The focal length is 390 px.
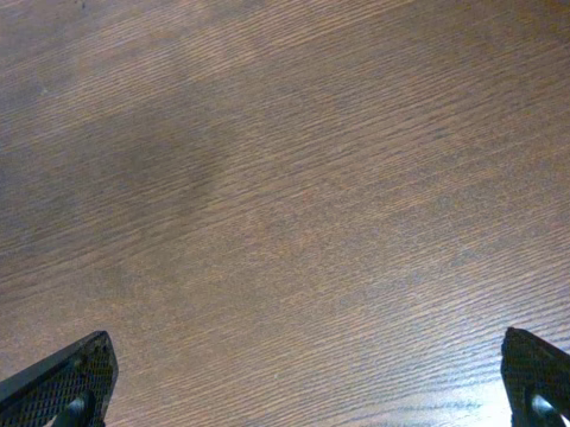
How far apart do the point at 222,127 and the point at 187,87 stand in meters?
0.042

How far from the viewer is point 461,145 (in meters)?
0.261

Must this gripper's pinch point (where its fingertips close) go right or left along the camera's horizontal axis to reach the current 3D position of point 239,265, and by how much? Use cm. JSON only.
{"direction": "left", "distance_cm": 3.4}

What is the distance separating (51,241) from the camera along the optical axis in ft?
0.900

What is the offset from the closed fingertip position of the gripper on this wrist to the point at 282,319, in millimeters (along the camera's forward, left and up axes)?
(158, 5, -35)

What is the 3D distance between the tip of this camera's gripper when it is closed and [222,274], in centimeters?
17.2

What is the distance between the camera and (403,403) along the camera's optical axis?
239mm

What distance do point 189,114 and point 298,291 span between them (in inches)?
5.83

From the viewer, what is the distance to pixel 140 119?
11.15 inches

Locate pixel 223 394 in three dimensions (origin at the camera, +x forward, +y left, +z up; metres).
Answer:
(0.249, 0.039, -0.117)

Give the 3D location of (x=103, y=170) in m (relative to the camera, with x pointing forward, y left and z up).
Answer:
(0.279, 0.129, 0.031)

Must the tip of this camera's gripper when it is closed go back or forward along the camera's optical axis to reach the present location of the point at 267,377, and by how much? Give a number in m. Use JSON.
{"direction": "forward", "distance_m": 0.153}

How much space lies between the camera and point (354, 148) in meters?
0.267

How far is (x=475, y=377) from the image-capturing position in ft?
0.781

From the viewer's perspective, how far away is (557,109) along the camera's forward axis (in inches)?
10.22

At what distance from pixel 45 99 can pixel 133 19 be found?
0.292 feet

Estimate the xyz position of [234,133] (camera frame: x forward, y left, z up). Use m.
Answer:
(0.276, 0.036, 0.057)

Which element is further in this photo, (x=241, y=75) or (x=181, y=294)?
(x=241, y=75)

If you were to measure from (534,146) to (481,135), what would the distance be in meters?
0.037

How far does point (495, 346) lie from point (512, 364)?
18.4cm

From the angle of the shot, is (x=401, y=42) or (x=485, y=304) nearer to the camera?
(x=485, y=304)

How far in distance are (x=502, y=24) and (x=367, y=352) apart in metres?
0.253

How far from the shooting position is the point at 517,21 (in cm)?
27.2

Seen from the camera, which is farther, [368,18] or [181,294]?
[368,18]

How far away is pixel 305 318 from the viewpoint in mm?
252
